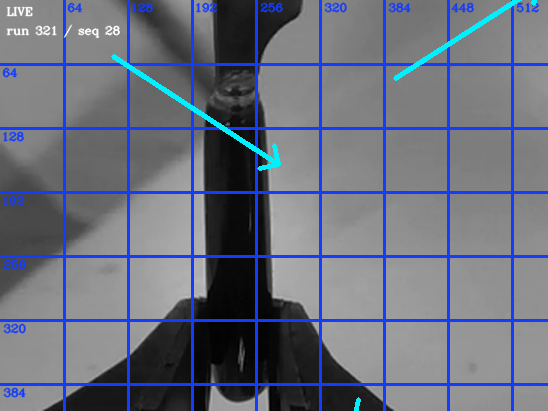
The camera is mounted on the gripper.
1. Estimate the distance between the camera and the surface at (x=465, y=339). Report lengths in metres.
It's about 0.224 metres away.
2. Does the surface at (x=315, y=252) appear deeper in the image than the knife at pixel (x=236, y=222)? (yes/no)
Yes.
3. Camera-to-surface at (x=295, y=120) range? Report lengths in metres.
About 0.187 metres from the camera.
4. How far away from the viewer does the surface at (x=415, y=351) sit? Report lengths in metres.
Approximately 0.228 metres.
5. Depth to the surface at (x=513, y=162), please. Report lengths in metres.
Looks like 0.191 metres.
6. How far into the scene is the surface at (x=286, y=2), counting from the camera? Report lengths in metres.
0.113 metres from the camera.
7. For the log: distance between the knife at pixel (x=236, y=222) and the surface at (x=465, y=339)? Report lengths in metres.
My estimate is 0.132 metres.
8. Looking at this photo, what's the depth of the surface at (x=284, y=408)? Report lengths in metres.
That's 0.084 metres.
